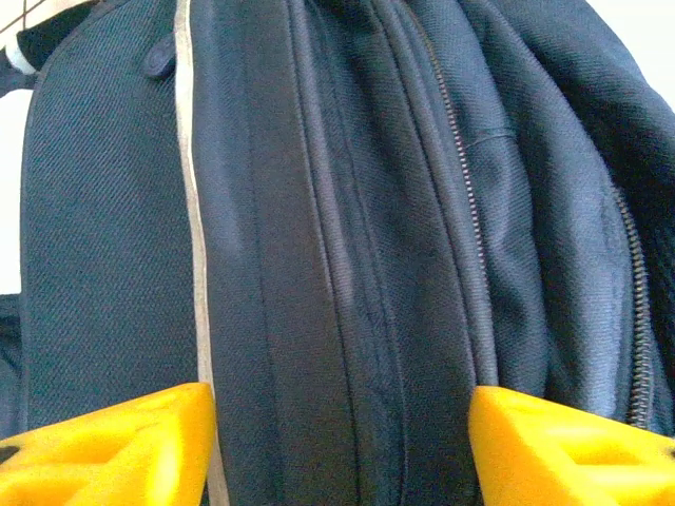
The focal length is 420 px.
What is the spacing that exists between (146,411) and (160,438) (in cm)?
1.1

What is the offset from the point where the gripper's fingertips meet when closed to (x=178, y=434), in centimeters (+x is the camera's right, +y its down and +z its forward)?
(-2.9, -0.3, -2.1)

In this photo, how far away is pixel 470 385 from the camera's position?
3.79 inches

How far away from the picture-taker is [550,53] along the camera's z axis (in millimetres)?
121

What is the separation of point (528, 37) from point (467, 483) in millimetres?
126

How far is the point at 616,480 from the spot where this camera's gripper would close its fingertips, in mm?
52

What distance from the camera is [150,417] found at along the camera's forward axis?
74 millimetres

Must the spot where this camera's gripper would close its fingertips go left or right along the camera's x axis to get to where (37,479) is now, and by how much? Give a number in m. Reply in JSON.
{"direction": "left", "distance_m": 0.043}

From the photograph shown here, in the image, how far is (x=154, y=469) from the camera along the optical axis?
64 millimetres

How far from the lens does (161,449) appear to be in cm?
6.6

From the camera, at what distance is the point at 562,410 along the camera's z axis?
0.078 metres

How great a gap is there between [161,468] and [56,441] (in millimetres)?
17

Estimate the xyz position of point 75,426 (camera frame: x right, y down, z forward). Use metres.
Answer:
(-0.044, 0.029, 0.070)

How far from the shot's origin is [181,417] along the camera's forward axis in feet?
0.246

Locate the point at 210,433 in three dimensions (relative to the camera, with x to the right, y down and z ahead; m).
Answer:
(-0.028, 0.039, 0.092)

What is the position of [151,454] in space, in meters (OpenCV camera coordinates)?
(-0.028, 0.030, 0.063)

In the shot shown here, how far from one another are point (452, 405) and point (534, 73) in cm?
9.3

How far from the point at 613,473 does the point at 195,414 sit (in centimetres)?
7.1

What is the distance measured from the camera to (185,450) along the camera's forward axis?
0.076 meters

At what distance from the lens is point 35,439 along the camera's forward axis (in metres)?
0.066
